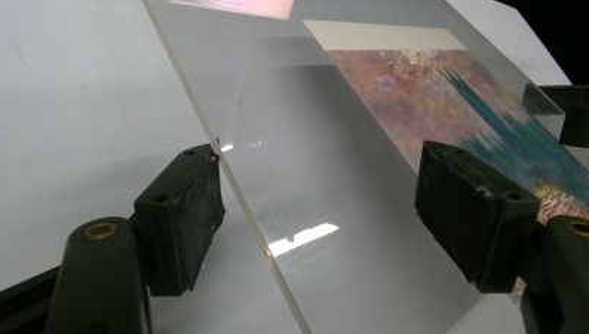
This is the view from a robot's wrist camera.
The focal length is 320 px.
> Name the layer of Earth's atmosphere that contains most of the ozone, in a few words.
The stratosphere
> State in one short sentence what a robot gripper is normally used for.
It is used to grasp and hold objects so they can be moved.
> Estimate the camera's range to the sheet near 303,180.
I'd estimate 5.1 inches.
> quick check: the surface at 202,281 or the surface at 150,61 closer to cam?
The surface at 202,281 sits closer.
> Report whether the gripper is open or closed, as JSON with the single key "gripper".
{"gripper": "open"}
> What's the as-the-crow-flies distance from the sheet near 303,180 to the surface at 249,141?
Approximately 1.0 inches.
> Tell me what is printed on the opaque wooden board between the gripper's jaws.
It's a clear sheet, not opaque wood.
